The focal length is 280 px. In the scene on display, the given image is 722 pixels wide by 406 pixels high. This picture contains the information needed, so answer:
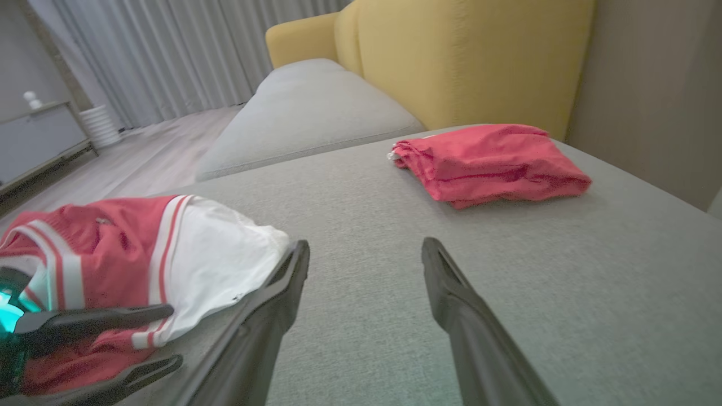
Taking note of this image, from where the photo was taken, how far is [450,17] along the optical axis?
0.50 metres

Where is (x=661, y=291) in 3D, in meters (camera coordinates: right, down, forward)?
(0.196, 0.043, 0.172)

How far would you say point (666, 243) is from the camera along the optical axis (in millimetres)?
202

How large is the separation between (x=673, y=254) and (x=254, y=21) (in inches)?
146.59

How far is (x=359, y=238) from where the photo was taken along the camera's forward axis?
0.795 feet

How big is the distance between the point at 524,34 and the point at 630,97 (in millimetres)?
229

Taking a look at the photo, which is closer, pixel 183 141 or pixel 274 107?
pixel 274 107

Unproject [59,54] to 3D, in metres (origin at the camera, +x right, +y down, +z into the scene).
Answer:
(-2.660, -1.512, 2.266)

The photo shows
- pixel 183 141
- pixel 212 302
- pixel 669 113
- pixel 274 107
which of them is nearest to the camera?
pixel 212 302

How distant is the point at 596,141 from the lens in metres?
0.58

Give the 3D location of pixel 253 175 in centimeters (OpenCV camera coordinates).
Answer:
(-15.6, -7.3, 40.3)

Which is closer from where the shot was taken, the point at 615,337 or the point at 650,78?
the point at 615,337

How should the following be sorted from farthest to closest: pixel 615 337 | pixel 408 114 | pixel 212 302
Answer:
pixel 408 114
pixel 212 302
pixel 615 337

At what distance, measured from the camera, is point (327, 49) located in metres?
2.37

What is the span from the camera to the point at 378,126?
617mm

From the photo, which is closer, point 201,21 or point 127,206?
point 127,206

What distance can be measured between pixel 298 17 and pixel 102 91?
2.35m

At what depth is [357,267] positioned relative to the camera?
219mm

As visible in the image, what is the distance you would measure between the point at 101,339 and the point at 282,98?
93.6 centimetres

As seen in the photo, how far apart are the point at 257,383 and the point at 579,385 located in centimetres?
16.3

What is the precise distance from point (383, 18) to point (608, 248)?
95.3 cm

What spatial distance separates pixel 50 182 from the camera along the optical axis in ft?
6.55

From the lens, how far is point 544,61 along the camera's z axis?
521 millimetres
